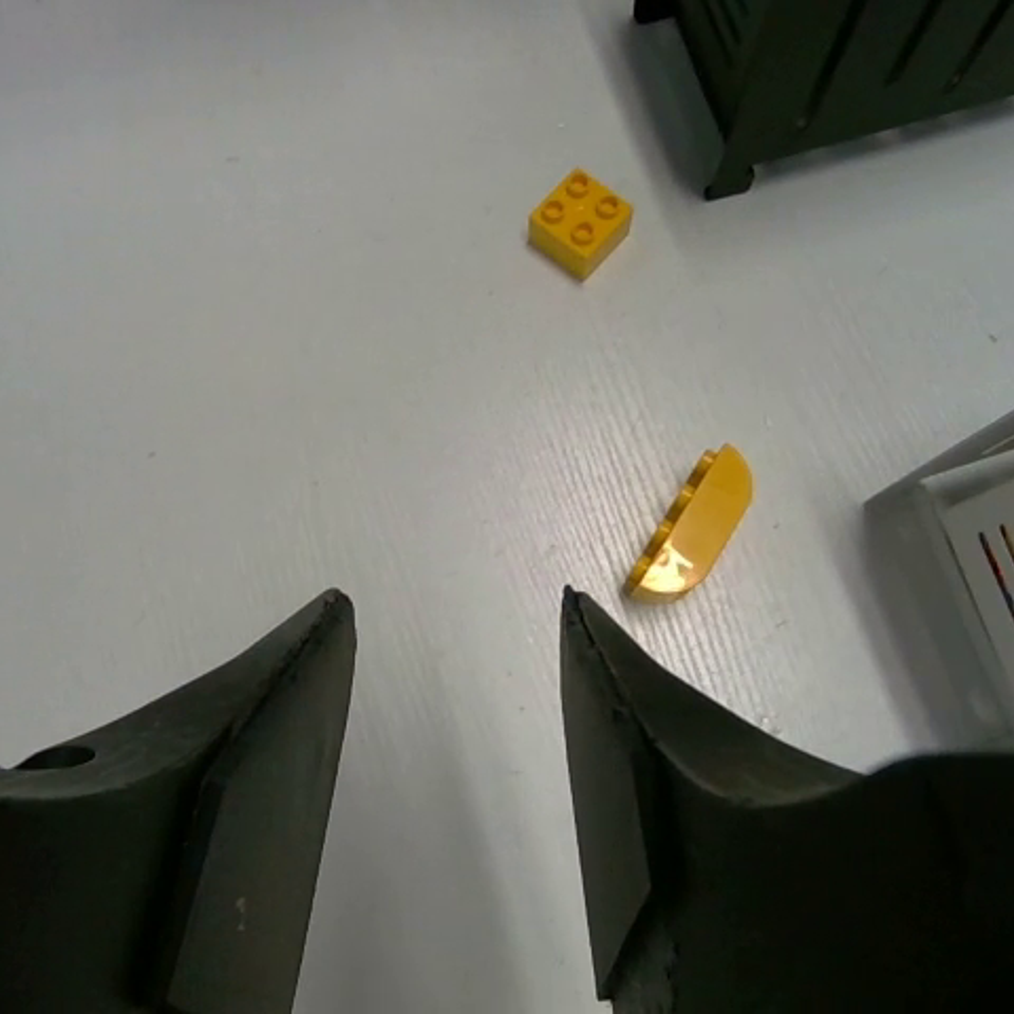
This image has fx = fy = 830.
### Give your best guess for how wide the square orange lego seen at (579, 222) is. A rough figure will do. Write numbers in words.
Four centimetres.

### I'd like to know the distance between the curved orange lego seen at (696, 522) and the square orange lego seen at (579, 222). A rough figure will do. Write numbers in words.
Thirteen centimetres.

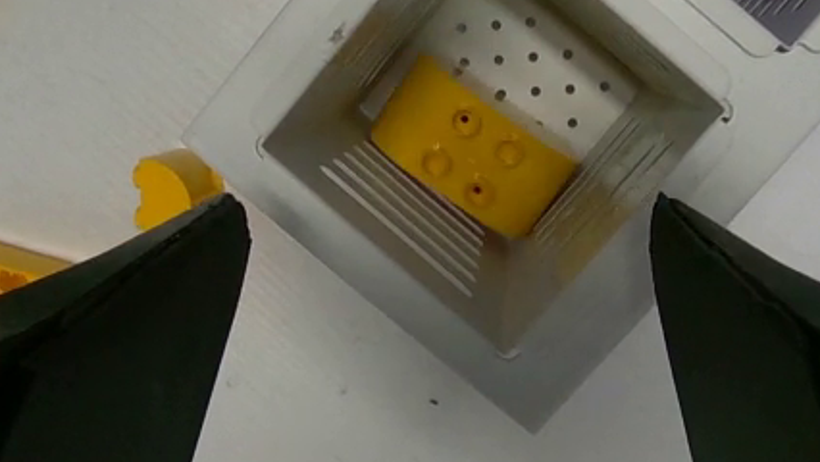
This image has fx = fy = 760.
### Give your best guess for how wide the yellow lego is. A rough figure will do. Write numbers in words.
Three centimetres.

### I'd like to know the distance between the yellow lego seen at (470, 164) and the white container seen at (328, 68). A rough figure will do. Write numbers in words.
Eight centimetres.

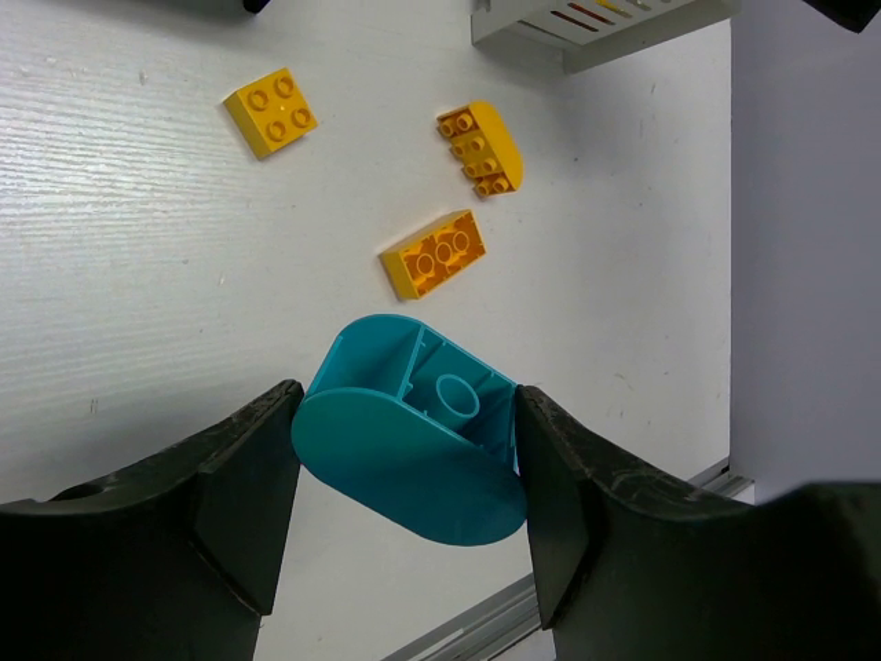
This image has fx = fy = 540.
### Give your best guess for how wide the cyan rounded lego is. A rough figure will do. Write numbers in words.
Six centimetres.

